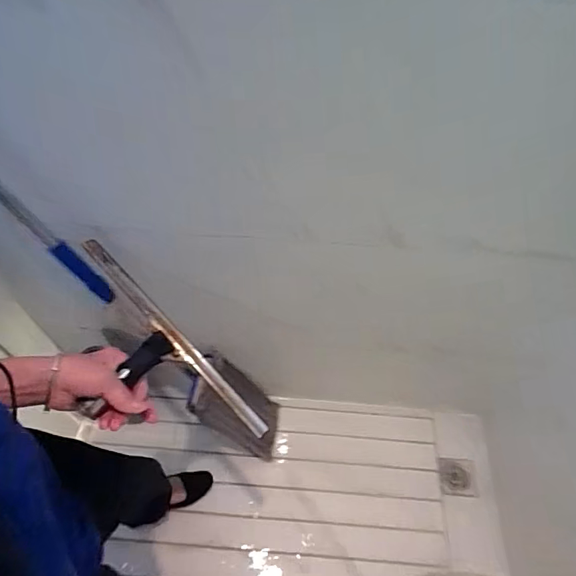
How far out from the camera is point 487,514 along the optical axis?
1107 millimetres

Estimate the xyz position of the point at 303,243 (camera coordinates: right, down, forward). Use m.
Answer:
(0.026, -0.076, 0.750)

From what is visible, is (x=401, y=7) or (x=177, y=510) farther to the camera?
(x=177, y=510)

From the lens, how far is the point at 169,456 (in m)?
1.206

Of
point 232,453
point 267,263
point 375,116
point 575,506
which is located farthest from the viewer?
point 232,453

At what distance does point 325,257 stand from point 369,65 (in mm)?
326

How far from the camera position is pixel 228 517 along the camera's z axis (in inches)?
45.10

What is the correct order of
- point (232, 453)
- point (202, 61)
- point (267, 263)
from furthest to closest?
1. point (232, 453)
2. point (267, 263)
3. point (202, 61)

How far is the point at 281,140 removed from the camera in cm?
65.2

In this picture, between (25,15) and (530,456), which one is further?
(530,456)

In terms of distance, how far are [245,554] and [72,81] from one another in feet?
3.560

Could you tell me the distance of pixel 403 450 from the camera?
1.247 metres

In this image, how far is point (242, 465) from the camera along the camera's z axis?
1.214 metres

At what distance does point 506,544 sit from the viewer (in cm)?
103.4

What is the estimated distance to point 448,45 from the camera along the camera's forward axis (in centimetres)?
51.4

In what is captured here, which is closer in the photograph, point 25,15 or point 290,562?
point 25,15

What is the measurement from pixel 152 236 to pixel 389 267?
43.7cm

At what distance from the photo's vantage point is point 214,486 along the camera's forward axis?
3.870 ft

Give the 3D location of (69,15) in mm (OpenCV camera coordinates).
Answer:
(-228, -285, 459)

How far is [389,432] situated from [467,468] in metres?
0.222

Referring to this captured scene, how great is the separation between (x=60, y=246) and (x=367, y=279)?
21.50 inches

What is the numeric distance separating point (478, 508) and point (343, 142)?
1001mm

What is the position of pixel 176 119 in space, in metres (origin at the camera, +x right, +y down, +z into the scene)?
(-0.158, -0.237, 0.620)
